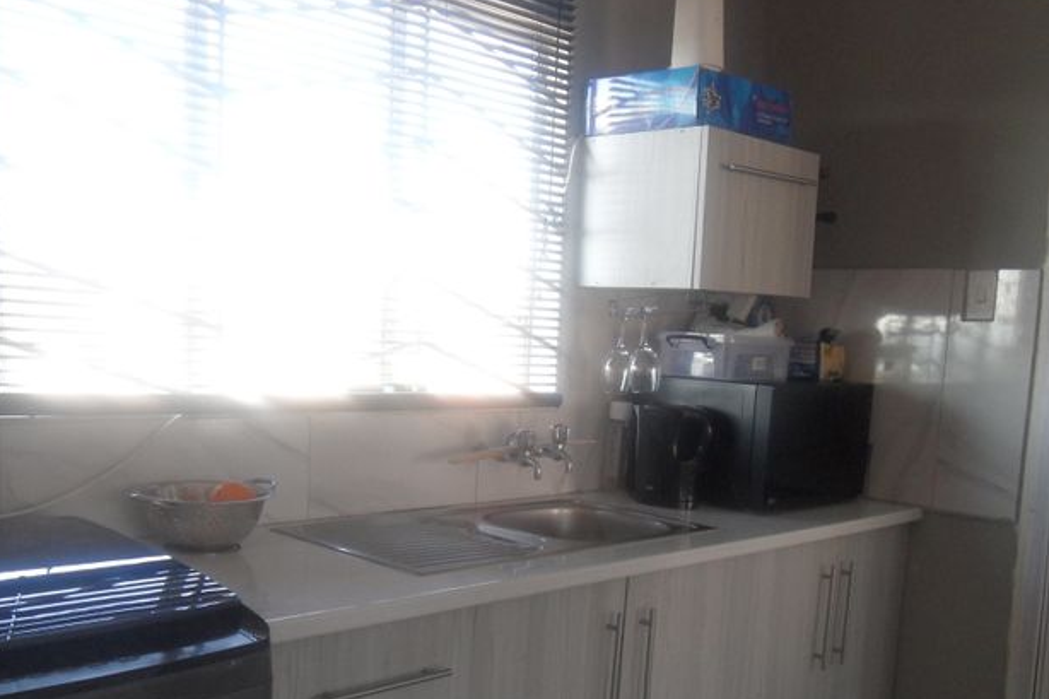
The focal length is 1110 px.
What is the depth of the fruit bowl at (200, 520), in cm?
189.4
